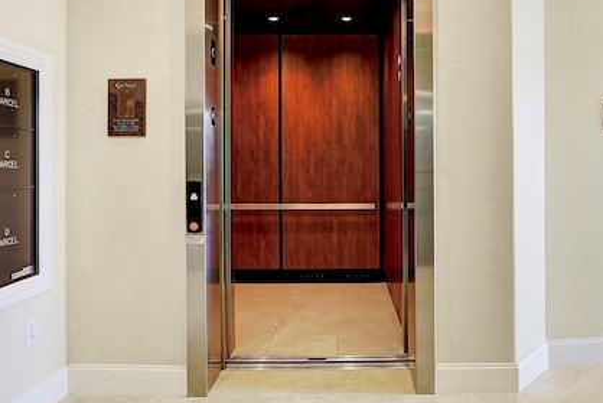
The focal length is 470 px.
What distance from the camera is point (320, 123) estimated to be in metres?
4.61

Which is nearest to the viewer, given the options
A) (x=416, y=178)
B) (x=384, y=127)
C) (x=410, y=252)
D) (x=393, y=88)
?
(x=416, y=178)

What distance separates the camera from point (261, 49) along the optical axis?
15.3 ft

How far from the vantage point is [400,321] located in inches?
133

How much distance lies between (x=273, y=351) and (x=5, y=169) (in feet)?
5.80

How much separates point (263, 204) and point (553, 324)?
2.88m

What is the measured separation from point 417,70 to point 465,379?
1621mm

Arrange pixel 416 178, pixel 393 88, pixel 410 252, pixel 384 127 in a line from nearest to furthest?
pixel 416 178
pixel 410 252
pixel 393 88
pixel 384 127

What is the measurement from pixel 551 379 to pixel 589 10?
83.3 inches

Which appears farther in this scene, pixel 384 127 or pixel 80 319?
pixel 384 127

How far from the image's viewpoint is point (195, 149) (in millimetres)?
2485

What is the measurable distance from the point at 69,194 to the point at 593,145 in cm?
291

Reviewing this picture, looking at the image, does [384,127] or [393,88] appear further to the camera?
[384,127]

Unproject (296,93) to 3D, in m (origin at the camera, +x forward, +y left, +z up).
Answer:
(4.62, 0.04, 1.08)

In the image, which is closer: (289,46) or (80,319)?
(80,319)

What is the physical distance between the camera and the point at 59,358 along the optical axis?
260 cm

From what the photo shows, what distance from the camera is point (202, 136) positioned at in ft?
8.15

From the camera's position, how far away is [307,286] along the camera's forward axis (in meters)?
4.66

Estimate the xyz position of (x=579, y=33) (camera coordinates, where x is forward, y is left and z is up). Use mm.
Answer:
(2507, -1623, 977)

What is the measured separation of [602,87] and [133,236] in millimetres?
2760

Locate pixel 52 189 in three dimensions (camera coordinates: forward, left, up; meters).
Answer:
(2.48, 1.21, 0.07)

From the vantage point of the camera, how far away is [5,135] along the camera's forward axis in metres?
2.16

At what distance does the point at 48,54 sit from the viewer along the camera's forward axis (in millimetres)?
2413
